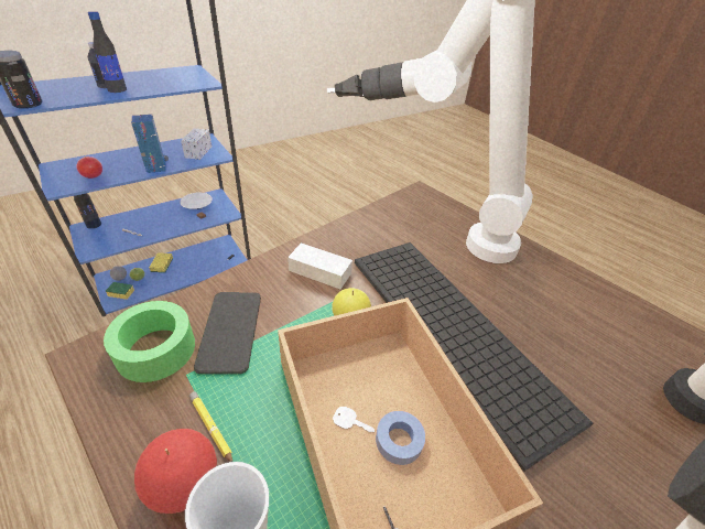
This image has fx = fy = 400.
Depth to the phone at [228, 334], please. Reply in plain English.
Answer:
Estimated at 24.4 inches.
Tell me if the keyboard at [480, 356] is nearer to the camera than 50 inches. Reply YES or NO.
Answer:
YES
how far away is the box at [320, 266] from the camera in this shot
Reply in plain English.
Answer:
28.1 inches, roughly.
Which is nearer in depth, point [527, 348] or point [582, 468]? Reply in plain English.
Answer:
Should be point [582, 468].
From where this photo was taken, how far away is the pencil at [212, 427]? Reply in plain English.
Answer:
Roughly 19.9 inches from the viewpoint.
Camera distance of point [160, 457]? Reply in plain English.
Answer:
16.2 inches.
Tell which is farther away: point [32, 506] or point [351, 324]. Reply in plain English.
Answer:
That would be point [32, 506].
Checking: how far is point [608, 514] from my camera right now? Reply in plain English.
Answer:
Depth: 18.4 inches.
